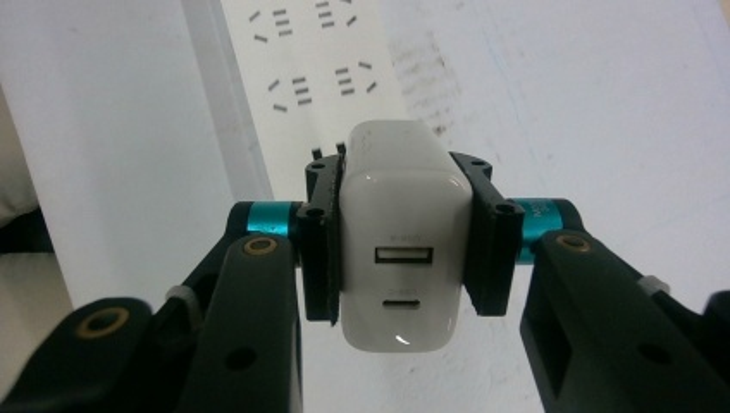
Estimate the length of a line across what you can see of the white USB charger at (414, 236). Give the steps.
Real size ≈ 3.0 cm
Edge pixels: (343, 236), (467, 236)
Apparent size = 467 - 343 = 124 px
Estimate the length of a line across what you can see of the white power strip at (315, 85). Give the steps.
Real size ≈ 8.3 cm
Edge pixels: (249, 103), (391, 66)
Apparent size = √((391 - 249)² + (103 - 66)²) = 147 px
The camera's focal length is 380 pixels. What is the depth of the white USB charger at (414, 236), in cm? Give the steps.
Distance = focal length · real size / apparent size = 380 · 3.0 / 124 = 9.2 cm
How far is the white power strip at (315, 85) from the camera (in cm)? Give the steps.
Distance = focal length · real size / apparent size = 380 · 8.3 / 147 = 21.5 cm
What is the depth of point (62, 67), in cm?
22.0
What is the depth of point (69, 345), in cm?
5.1
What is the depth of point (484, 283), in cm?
8.6
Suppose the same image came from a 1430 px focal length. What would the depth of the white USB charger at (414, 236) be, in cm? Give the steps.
Distance = focal length · real size / apparent size = 1430 · 3.0 / 124 = 34.6 cm
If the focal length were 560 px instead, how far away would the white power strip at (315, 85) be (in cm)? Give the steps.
Distance = focal length · real size / apparent size = 560 · 8.3 / 147 = 31.6 cm
